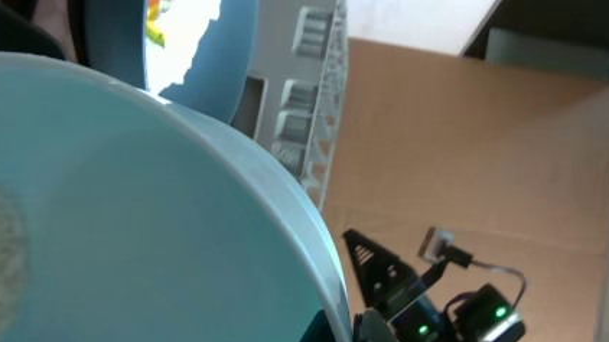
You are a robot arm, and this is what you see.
- What margin of depth does point (x=378, y=117) have over point (x=276, y=95), in centimeters? Number only.
= 54.2
- the depth at point (x=136, y=61), in centimeters? Number only.
= 23.5
- what depth is point (x=544, y=20) at
Measure in centimeters. Number only.
= 114.5
- Along the viewing direction, how far away is point (x=598, y=18), in centimeters? Number only.
= 110.5
